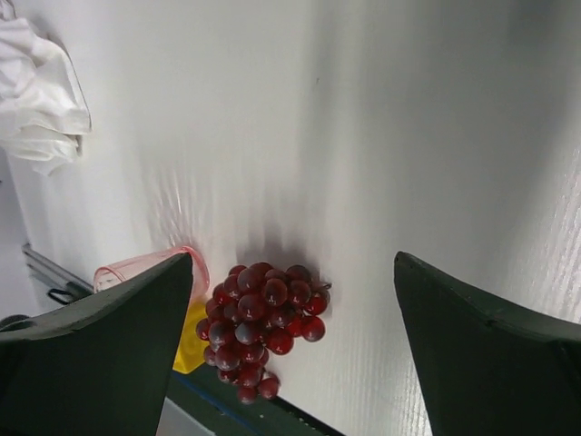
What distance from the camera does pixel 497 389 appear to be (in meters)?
0.074

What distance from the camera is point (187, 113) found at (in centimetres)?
34.2

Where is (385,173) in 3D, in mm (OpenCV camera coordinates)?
(61, -31, 239)

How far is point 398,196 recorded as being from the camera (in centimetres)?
23.8

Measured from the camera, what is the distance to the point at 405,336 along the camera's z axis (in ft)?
0.872

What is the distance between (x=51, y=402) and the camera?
0.217 ft

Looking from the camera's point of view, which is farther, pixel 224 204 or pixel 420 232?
pixel 224 204

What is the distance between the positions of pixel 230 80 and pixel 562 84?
0.230 m

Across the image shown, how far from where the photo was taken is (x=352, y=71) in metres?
0.233

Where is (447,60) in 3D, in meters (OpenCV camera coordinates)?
(0.086, -0.090, 0.198)

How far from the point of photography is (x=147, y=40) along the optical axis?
0.347 metres

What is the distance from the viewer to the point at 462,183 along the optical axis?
21.2cm

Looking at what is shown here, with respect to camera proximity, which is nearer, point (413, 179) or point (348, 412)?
point (413, 179)

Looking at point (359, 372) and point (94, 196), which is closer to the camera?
point (359, 372)

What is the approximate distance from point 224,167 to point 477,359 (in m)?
0.284

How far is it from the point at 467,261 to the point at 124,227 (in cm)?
42.6

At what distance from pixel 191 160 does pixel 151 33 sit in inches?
5.00

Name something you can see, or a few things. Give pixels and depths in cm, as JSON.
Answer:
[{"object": "cloth", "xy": [36, 91], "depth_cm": 43.7}]
